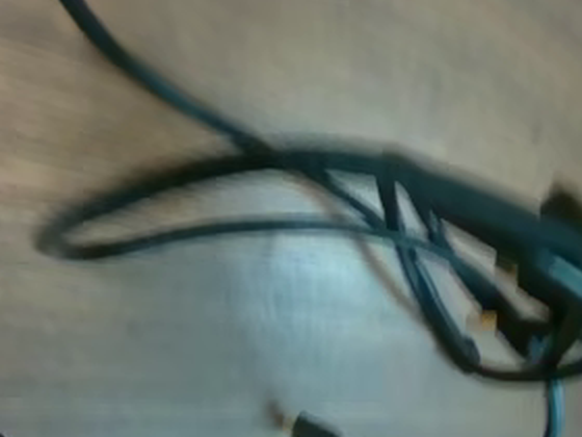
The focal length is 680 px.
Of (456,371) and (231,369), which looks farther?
(456,371)

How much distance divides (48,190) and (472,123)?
202mm

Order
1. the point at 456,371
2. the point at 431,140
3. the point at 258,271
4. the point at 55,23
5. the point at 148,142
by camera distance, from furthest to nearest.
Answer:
1. the point at 456,371
2. the point at 431,140
3. the point at 258,271
4. the point at 148,142
5. the point at 55,23

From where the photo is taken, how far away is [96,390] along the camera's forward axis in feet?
0.805

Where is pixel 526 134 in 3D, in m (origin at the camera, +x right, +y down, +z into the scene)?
(0.128, -0.045, 0.356)

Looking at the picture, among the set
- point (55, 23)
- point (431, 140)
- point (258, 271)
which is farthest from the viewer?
point (431, 140)

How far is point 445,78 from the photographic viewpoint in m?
0.311

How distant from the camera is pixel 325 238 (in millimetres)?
291

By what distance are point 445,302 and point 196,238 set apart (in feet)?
0.502

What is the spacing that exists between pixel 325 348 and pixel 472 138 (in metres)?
0.127

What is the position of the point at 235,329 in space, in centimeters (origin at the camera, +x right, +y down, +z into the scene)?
(-2.2, 4.5, 27.4)

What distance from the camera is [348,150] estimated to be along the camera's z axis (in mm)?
287

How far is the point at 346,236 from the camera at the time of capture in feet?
0.973

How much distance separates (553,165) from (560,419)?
189mm

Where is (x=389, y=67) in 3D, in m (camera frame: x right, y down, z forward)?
(0.043, -0.065, 0.290)

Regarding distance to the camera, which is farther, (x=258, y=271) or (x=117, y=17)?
(x=258, y=271)

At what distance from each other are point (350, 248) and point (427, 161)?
2.26 inches

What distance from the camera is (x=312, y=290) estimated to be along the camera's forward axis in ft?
0.963

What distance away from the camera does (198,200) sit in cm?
25.2

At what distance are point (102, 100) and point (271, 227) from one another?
0.083m

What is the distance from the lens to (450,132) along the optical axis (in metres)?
0.321

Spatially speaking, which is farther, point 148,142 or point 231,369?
point 231,369

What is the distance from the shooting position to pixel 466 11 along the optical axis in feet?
1.015
